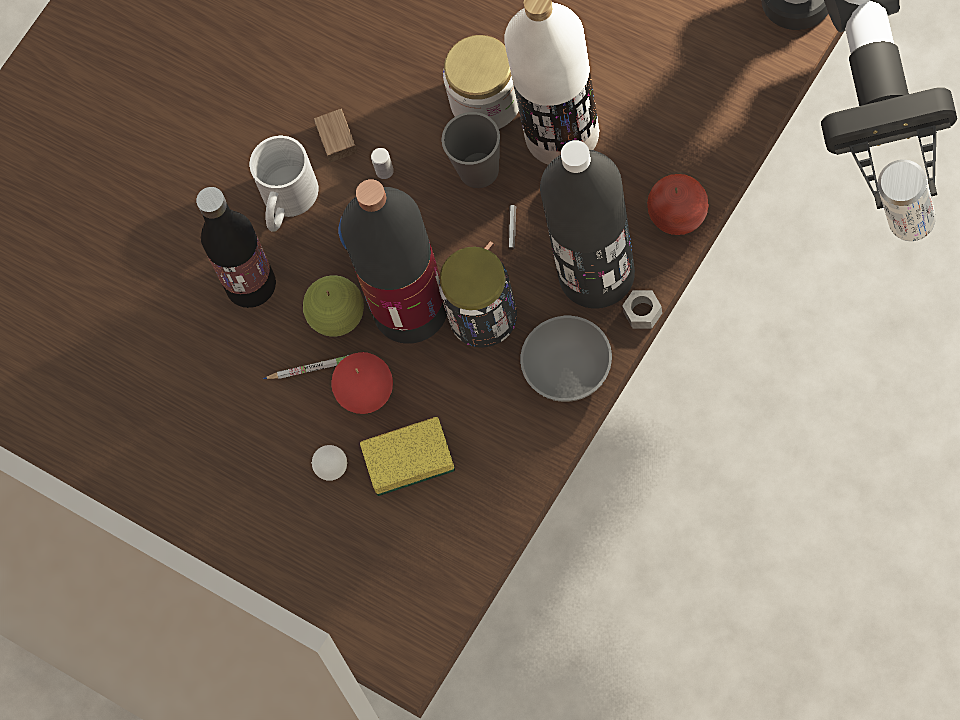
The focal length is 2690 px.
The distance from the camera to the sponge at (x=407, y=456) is 10 ft.
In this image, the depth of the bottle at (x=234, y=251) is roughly 10 ft.
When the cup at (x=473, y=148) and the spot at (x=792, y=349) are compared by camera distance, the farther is the spot at (x=792, y=349).
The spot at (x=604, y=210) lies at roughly 9 ft from the camera.
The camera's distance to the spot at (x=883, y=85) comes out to 10 ft.
